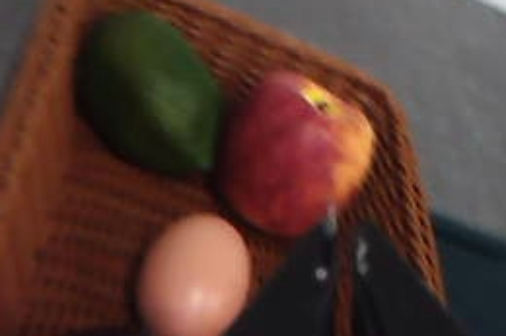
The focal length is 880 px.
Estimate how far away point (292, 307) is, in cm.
9.9
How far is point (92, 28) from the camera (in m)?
0.417
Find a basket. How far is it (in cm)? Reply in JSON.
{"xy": [61, 218], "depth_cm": 37.2}
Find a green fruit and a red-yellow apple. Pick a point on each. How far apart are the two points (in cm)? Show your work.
Green fruit: at (152, 98), depth: about 39.1 cm
Red-yellow apple: at (298, 146), depth: about 39.2 cm
Gap in the image plane: about 6.8 cm
Depth gap = 39.2 - 39.1 = 0.1 cm
Distance = sqrt(gap in the image plane^2 + depth gap^2) = sqrt(6.8^2 + 0.1^2) = 6.8 cm
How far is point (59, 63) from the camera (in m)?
0.369
